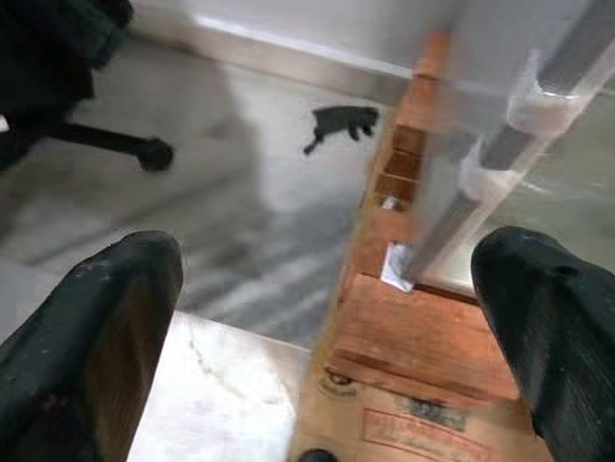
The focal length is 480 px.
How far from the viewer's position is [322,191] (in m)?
0.820

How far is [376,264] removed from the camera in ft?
1.808

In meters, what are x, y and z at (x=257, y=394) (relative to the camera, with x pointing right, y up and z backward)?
(-0.073, -0.235, -0.687)

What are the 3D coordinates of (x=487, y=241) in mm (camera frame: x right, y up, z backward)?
(36, -2, -97)

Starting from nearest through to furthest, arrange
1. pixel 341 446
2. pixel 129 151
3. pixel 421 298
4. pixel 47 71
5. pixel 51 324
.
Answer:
pixel 51 324 → pixel 47 71 → pixel 421 298 → pixel 341 446 → pixel 129 151

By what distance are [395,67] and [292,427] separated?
1.996 ft

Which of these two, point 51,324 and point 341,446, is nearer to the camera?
point 51,324

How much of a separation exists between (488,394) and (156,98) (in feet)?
2.393

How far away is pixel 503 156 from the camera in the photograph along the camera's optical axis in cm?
28.5

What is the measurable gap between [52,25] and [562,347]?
46.9 centimetres

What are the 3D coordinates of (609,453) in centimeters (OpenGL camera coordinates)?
(3.9, -2.9, -6.3)

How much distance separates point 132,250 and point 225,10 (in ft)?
2.786

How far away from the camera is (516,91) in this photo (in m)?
0.251

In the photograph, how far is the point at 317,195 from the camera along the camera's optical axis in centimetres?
81.9

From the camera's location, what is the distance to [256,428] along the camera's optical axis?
2.194ft

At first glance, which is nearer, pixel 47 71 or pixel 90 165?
pixel 47 71

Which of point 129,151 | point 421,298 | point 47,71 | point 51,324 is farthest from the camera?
point 129,151

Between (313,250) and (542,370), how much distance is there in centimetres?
70.6

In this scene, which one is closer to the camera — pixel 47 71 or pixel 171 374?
pixel 47 71

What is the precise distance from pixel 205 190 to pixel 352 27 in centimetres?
36.9

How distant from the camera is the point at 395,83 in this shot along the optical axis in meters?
0.846

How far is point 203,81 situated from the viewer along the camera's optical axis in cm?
89.0

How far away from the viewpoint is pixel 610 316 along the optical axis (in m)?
0.065
